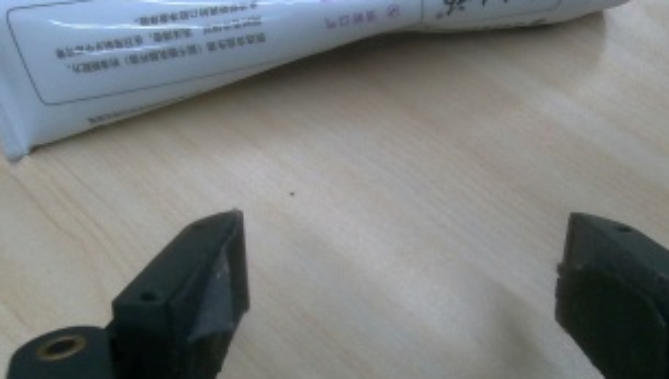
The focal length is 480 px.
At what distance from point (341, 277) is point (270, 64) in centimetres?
6.2

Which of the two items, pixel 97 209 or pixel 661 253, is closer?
pixel 661 253

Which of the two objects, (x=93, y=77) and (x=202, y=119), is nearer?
(x=93, y=77)

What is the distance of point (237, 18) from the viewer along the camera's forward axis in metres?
0.127

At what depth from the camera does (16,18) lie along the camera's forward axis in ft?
0.418

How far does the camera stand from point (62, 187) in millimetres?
143

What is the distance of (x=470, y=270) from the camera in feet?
0.414

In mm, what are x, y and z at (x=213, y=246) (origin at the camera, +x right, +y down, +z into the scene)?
(-20, 10, 81)

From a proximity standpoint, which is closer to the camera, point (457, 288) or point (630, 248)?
point (630, 248)

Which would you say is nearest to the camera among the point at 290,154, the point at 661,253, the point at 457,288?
the point at 661,253

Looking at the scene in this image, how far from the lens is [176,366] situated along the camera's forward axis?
64 mm

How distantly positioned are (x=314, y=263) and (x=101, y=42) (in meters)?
0.080

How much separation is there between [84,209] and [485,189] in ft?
0.379

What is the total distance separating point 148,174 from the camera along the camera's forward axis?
5.65 inches

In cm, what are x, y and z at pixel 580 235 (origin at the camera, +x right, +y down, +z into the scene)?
(4.7, 0.9, 8.9)

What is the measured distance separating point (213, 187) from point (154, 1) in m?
0.051

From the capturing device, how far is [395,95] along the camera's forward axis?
152 millimetres

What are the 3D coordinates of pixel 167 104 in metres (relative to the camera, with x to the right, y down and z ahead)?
(-0.048, -0.025, 0.142)

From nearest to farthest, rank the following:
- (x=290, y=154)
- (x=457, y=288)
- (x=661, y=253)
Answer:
(x=661, y=253) < (x=457, y=288) < (x=290, y=154)

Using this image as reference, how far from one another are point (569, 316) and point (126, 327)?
7.9 cm

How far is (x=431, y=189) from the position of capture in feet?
0.450

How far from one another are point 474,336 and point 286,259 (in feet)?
0.175

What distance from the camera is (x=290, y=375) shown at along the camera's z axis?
0.383 feet
